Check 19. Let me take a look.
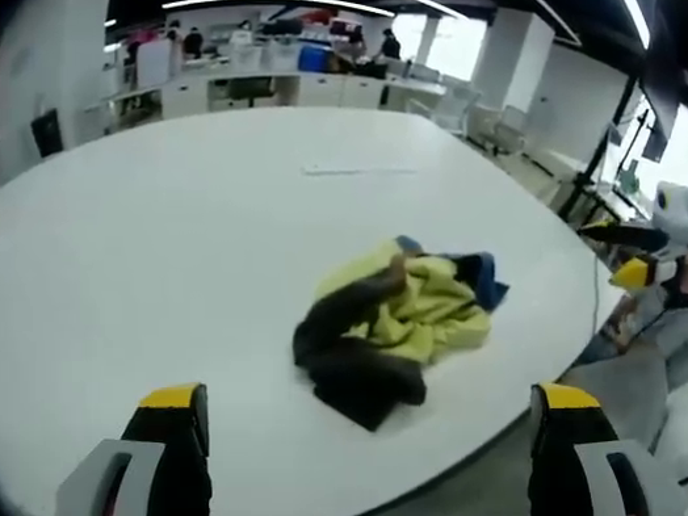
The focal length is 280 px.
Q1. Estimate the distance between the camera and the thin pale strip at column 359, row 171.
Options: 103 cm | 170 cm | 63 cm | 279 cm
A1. 63 cm

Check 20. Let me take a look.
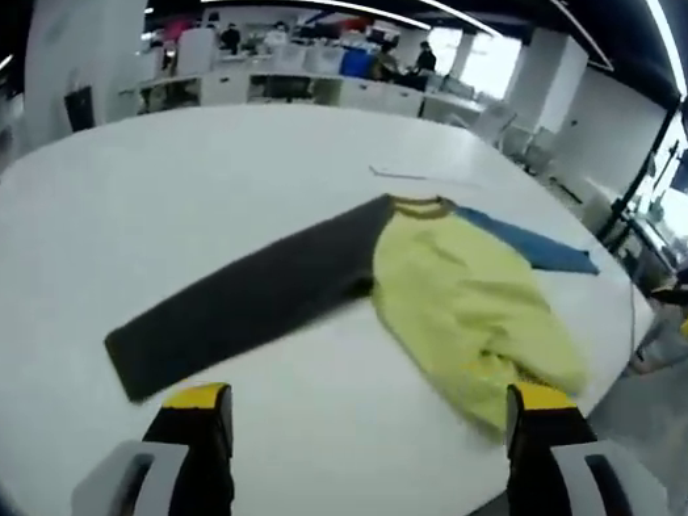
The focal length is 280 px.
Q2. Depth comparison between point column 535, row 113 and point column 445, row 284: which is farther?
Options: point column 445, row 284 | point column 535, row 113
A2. point column 535, row 113

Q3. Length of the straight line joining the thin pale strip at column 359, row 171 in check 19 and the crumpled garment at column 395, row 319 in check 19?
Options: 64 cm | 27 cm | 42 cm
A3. 42 cm

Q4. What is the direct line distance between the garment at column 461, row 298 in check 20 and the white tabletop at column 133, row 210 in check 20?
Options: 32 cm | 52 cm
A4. 52 cm

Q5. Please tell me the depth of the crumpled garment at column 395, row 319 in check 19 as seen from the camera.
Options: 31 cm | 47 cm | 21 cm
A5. 31 cm

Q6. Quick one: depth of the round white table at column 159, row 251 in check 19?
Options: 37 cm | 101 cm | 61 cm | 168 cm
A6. 37 cm

